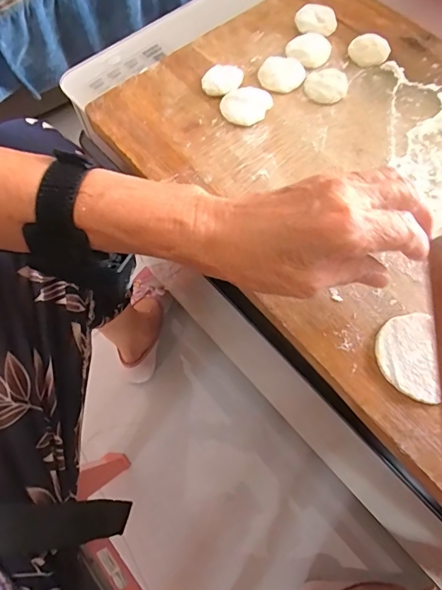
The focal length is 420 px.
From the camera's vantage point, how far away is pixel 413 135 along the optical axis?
0.35 m

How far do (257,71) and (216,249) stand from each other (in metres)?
0.24

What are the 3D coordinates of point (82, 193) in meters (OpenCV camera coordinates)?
(-0.075, -0.055, 0.230)

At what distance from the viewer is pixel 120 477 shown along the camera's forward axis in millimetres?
688

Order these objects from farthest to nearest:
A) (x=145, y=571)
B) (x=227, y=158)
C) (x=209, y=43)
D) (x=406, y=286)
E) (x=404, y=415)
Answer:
1. (x=145, y=571)
2. (x=209, y=43)
3. (x=227, y=158)
4. (x=406, y=286)
5. (x=404, y=415)

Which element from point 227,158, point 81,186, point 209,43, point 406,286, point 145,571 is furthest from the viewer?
point 145,571

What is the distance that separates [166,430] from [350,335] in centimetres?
50.4

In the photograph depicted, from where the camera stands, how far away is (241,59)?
1.294ft

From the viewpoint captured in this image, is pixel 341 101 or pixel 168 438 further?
pixel 168 438

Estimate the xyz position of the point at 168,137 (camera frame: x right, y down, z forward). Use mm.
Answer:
(-44, -134, 361)

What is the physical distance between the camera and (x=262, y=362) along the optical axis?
0.72m

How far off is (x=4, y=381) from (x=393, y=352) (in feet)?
0.92

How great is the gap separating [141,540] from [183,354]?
0.30 meters

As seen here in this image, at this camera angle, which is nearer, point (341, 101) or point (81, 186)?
point (81, 186)

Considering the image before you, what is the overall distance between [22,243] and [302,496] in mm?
591

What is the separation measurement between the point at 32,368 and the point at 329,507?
519 millimetres

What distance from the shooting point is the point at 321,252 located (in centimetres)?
21.4

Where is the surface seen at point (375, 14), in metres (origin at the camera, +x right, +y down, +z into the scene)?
(0.152, -0.276, 0.418)

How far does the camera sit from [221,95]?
373 millimetres

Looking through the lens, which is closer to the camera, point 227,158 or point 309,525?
point 227,158

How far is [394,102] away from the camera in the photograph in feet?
1.21

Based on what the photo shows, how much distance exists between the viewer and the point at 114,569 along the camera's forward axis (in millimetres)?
405

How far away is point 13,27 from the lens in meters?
0.69
